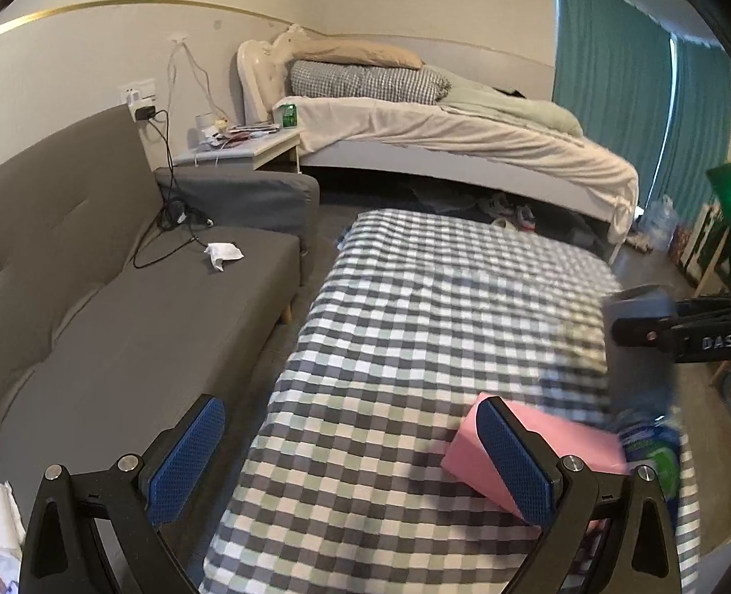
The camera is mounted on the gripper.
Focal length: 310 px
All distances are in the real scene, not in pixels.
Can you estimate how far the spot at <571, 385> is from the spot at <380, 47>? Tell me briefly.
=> Estimated: 1763 millimeters.
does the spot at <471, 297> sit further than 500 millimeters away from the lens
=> No
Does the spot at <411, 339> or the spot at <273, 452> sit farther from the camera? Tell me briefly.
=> Probably the spot at <411, 339>.
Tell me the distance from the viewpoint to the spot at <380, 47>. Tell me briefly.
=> Close to 1252 millimeters.
